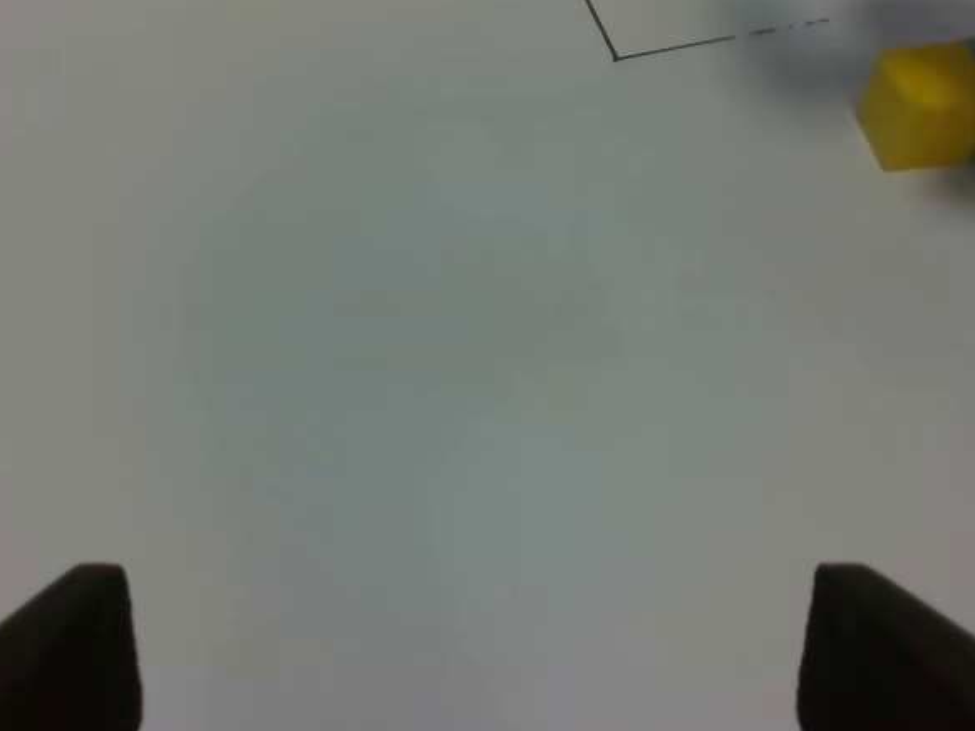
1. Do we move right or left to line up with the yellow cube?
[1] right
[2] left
1
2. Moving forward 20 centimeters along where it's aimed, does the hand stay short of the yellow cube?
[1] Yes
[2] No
1
